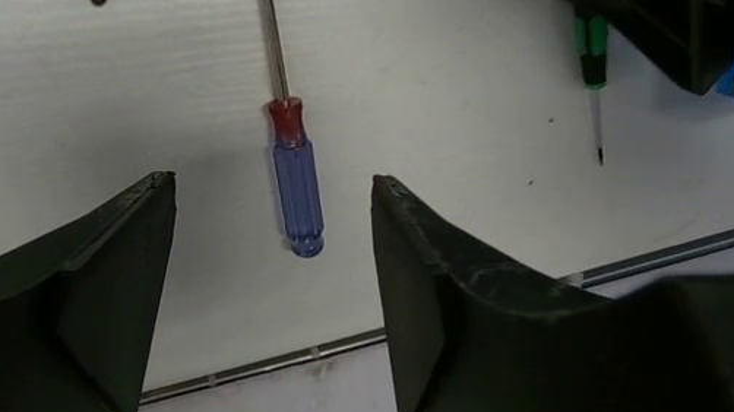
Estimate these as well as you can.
From the wrist camera view, how far is the blue-red screwdriver @ [293, 159] from the fingertips? I need it in centimeters. No need to be exact.
Answer: approx. 10 centimetres
